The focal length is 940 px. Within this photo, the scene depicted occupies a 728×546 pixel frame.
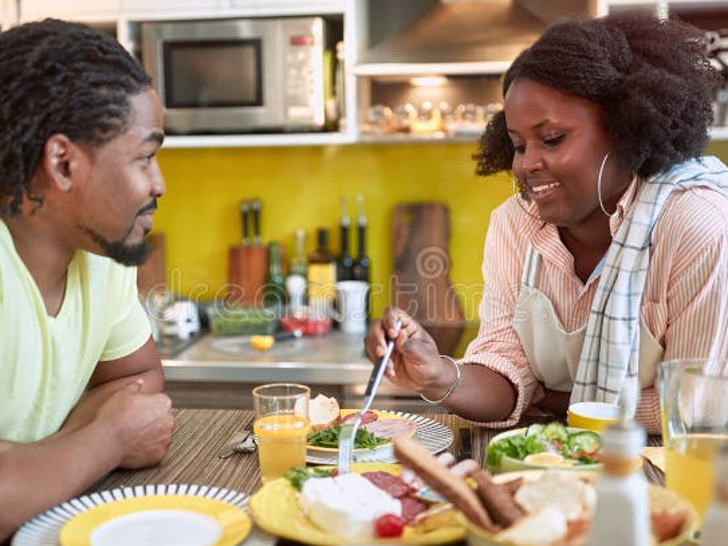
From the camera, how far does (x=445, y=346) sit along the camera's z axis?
10.4 feet

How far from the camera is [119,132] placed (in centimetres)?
136

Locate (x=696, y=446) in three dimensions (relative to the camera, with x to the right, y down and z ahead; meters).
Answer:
(0.40, 0.21, 1.15)

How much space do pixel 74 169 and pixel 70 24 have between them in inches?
8.7

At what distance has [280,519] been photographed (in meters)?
1.14

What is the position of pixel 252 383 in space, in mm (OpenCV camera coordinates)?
(-349, 345, 2950)

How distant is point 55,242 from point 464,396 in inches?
30.1

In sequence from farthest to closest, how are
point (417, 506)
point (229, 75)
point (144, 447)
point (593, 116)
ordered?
point (229, 75) > point (593, 116) > point (144, 447) > point (417, 506)

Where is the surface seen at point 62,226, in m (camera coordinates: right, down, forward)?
(-0.45, -0.07, 1.39)

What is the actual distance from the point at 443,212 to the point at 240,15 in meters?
1.02

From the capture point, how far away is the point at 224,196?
361 centimetres

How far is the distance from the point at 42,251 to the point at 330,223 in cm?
222

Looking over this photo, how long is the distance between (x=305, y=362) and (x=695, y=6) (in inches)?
66.4

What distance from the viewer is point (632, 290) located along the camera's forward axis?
1762 mm

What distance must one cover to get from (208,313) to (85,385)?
191 centimetres

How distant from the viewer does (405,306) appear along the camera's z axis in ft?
11.5

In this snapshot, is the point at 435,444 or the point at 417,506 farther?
the point at 435,444

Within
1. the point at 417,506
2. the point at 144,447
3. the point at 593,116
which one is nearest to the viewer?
the point at 417,506

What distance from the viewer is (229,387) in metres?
2.97

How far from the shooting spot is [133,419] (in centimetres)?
137

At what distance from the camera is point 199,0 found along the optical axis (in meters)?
3.09

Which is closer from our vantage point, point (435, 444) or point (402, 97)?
point (435, 444)

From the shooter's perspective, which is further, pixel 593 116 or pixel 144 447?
pixel 593 116
